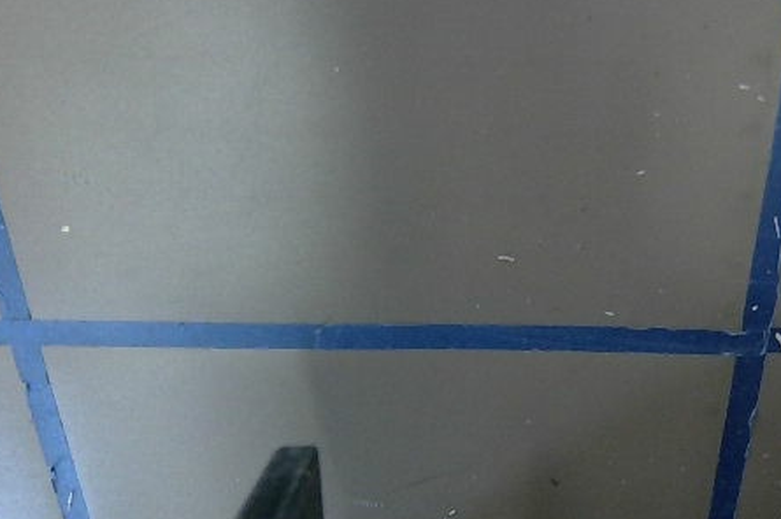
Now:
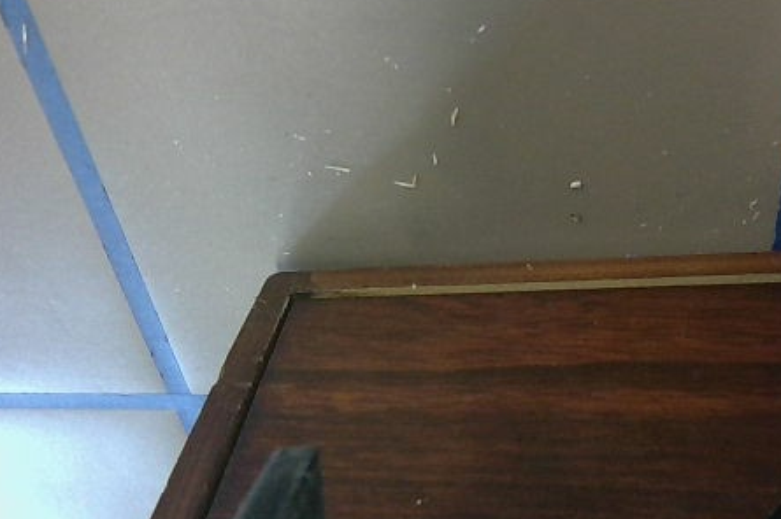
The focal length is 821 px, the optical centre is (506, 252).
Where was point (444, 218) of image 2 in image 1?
out of view
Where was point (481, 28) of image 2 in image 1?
[452, 512]
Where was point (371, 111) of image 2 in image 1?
out of view
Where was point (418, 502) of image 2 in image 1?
out of view
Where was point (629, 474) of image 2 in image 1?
out of view
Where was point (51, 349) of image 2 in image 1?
out of view
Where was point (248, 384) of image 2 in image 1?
out of view
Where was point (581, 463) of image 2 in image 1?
out of view
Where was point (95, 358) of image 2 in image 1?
out of view
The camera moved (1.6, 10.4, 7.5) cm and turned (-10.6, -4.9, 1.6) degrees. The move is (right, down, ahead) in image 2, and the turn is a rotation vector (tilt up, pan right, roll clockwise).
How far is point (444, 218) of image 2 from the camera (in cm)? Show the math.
Same point in image 1: out of view, so can't triangulate
Estimated depth ~ 28.0 cm
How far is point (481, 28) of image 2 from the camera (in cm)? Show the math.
Same point in image 1: (452, 512)
Lens distortion: small
Without the rotation = (452, 512) rotated by (10.6, 4.9, -1.6) degrees = (528, 352)
Shift in y = 352 - 28 = 324 px
Pixels from centre = 352 - 252 = 100 px
Depth = (focal length * move down - pixels from centre * move ahead) / shift = (821 * 10.4 - 100 * 7.5) / 324 = (8538.4 - 750) / 324 = 7788.4 / 324 = 24.0 cm
